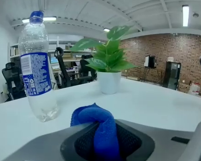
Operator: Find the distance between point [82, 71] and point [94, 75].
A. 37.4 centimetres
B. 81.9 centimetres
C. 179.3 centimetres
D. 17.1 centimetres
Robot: A. 37.4 centimetres
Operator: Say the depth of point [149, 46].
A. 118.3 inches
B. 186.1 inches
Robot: A. 118.3 inches
